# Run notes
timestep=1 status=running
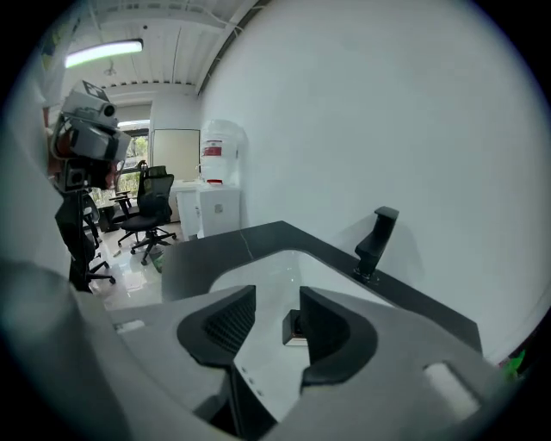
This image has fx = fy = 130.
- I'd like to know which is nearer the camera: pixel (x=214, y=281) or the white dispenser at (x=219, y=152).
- pixel (x=214, y=281)
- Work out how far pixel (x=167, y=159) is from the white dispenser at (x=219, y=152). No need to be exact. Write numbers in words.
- two hundred forty-one centimetres
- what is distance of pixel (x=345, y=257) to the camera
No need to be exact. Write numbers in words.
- thirty-six centimetres
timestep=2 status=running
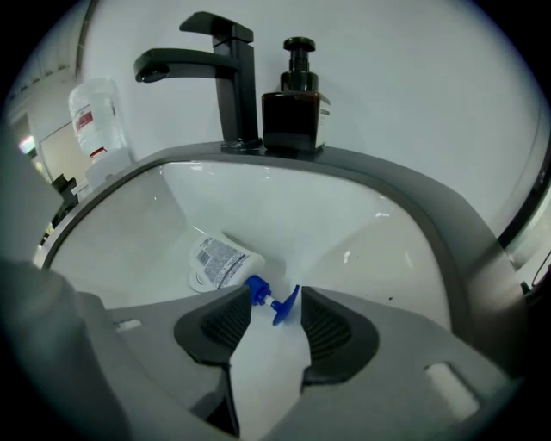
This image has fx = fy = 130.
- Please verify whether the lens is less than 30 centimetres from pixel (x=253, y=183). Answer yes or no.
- yes
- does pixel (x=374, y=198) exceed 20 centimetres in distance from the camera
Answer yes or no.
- no
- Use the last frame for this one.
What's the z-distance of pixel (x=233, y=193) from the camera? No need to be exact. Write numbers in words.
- seventeen centimetres
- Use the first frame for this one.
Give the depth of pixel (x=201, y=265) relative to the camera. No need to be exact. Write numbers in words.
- thirty-one centimetres
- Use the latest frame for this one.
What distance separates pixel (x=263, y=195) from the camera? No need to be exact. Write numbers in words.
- sixteen centimetres
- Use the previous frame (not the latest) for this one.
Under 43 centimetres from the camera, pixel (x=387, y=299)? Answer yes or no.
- yes
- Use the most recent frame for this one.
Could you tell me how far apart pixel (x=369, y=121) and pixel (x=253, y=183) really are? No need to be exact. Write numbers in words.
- nineteen centimetres
